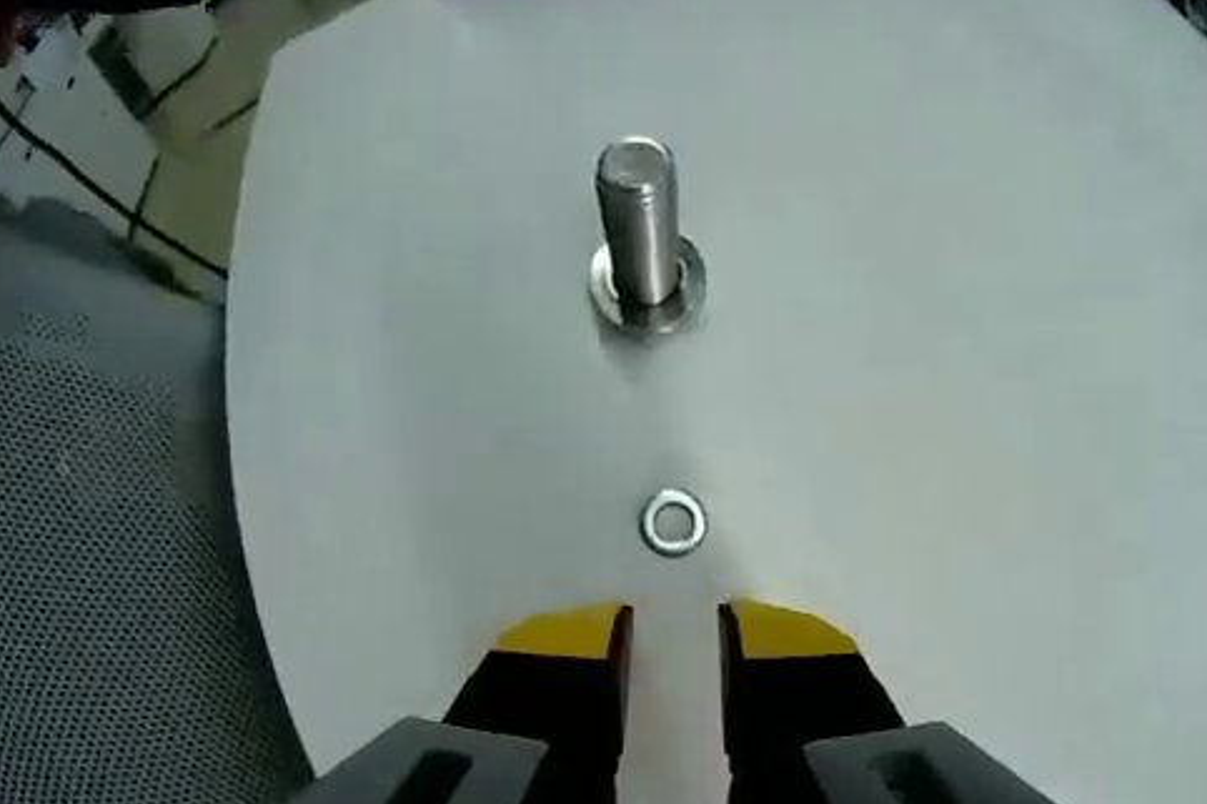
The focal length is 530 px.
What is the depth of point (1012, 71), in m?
0.235
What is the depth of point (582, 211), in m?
0.195
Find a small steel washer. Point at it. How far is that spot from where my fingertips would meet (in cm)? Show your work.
Where the fingertips would meet: at (696, 585), depth: about 12.8 cm
Small steel washer: at (662, 499), depth: about 15.2 cm
Ahead = object depth - fingertip depth = 15.2 - 12.8 = 2.4 cm
Right of the fingertips: about -0.8 cm
Down from the fingertips: about -1.7 cm
Straight-line distance = sqrt(ahead^2 + right^2 + down^2) = sqrt(2.4^2 + (-0.8)^2 + (-1.7)^2) = 3.0 cm
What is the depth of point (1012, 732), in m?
0.114
